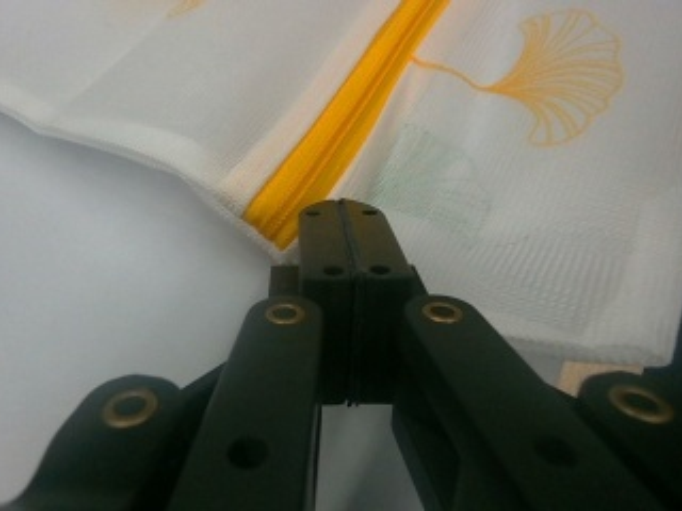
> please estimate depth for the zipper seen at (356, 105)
roughly 12.8 cm
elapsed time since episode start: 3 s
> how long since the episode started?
3 s
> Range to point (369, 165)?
roughly 12.2 cm
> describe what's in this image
A black gripper with its fingers closed is positioned at the end of a yellow zipper strip on a white mesh fabric item printed with leaf designs.
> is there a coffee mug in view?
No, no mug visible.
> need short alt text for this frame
Black gripper jaws over white mesh fabric with a yellow zipper.
